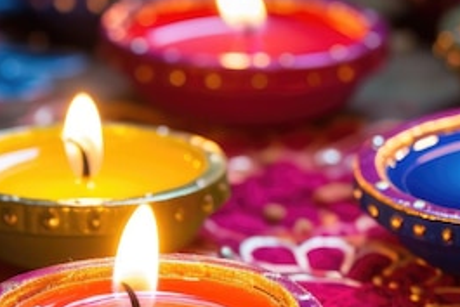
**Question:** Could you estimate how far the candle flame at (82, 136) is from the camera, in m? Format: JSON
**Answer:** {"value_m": 0.562}

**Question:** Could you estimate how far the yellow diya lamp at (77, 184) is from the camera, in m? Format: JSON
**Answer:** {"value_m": 0.572}

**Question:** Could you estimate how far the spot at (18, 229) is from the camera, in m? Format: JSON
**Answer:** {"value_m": 0.542}

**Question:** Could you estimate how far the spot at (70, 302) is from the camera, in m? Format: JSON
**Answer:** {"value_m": 0.509}

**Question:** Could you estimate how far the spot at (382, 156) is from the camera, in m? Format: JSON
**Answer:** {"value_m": 0.569}

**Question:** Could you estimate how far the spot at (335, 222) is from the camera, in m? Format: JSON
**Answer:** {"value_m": 0.588}

